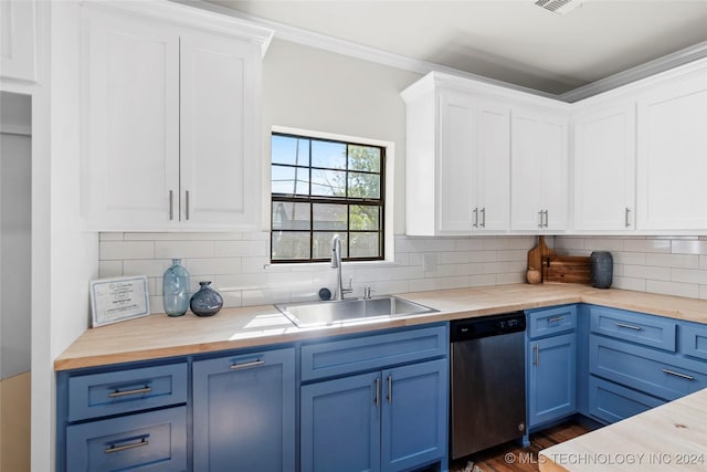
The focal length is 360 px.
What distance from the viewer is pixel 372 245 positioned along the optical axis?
9.11ft

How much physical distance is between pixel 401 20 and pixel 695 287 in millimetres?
2702

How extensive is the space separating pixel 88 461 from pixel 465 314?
1839mm

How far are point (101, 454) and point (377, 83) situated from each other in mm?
2566

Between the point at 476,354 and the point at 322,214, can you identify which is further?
the point at 322,214

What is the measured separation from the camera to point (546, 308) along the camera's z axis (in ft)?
7.93

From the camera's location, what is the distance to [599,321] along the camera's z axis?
2469mm

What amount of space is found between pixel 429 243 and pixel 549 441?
1.55m

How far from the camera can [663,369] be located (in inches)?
85.0

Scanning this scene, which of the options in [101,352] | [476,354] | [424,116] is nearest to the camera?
[101,352]

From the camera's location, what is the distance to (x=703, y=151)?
2242mm

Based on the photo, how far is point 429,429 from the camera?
2.02 meters

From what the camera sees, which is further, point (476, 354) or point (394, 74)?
point (394, 74)

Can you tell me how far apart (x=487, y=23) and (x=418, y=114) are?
68cm

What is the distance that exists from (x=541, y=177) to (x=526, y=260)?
0.81 m

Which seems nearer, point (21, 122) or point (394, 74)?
point (21, 122)

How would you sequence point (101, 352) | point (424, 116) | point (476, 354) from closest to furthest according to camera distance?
1. point (101, 352)
2. point (476, 354)
3. point (424, 116)

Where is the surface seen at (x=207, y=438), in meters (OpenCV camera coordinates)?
(-0.61, 0.84, 1.52)

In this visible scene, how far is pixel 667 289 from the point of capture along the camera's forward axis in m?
2.68

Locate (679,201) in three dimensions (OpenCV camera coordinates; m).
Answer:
(2.09, -0.22, 2.33)

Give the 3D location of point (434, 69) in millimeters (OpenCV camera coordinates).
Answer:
(633, -1301, 2840)

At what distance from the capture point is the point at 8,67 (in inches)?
48.3

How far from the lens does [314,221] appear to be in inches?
101
